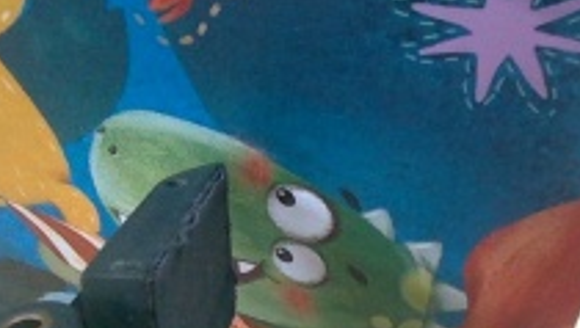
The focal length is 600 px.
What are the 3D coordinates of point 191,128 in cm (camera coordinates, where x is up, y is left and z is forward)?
(0.6, 1.5, 9.5)

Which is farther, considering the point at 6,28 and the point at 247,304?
the point at 247,304

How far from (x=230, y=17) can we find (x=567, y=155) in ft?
0.157

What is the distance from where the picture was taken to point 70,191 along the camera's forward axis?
12.6 centimetres

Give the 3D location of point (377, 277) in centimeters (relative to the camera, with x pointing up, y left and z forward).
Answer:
(-1.8, -1.4, 9.6)

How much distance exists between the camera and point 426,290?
9.4 centimetres

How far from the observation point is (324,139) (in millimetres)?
86

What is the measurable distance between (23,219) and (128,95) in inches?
2.56

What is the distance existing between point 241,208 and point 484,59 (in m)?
0.047

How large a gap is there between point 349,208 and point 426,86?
0.024m

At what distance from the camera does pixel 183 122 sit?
3.76 inches

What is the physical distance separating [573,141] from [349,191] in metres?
0.032

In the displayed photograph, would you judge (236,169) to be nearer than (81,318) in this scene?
No

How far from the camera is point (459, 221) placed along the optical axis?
85 millimetres

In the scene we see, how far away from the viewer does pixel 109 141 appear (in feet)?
0.347

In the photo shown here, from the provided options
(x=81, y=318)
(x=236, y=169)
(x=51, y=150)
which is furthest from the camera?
(x=51, y=150)

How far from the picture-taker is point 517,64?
0.229ft

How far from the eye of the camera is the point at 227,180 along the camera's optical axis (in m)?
0.096

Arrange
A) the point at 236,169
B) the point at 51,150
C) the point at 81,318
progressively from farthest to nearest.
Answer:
the point at 51,150
the point at 236,169
the point at 81,318

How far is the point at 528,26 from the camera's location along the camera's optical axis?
6.7cm

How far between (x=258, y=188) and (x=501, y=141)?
0.039 meters

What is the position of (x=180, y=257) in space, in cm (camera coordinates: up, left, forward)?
(-1.2, 1.3, 7.6)

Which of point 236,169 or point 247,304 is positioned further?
point 247,304
